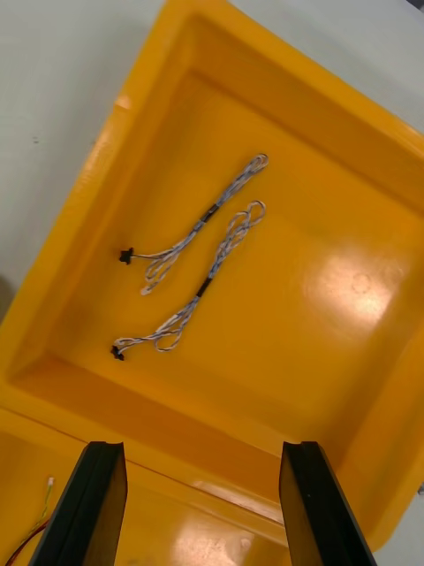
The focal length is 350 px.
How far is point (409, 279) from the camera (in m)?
0.33
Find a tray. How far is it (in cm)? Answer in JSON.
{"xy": [326, 315], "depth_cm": 32.4}
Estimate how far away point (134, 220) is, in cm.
29.5
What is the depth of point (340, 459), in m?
0.34
